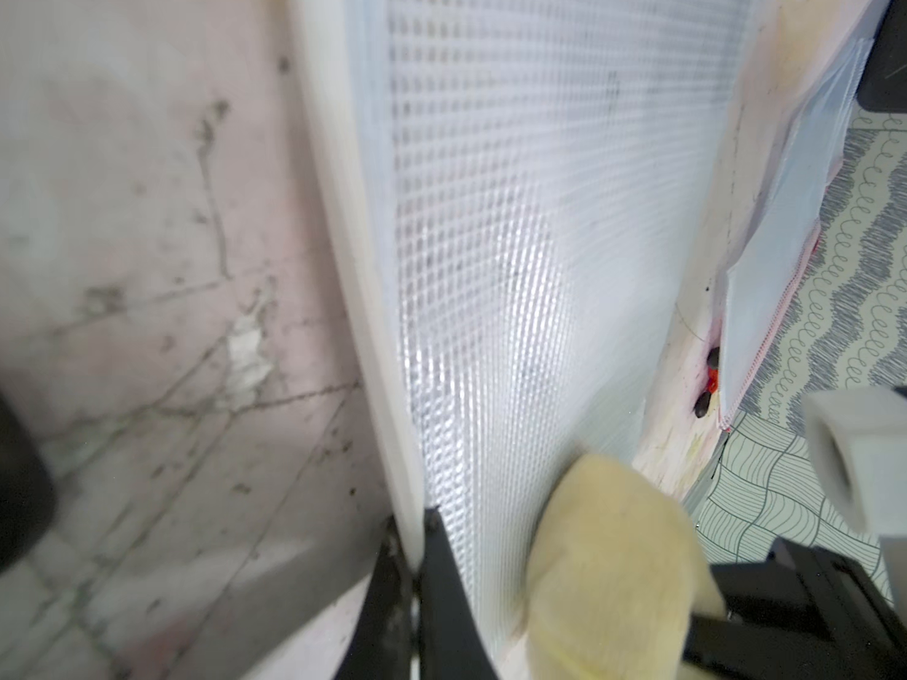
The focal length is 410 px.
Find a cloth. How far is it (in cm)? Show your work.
Pixel: (604, 555)
Edge pixels: (525, 566), (708, 566)
Size in pixels = 708 - 525 = 183 px
True size ≈ 6.1 cm
Distance from the camera = focal length × true size / size in pixels = 410 × 6.1 / 183 = 13.7 cm
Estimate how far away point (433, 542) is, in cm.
8.1
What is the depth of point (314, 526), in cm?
7.3
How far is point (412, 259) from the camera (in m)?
0.069
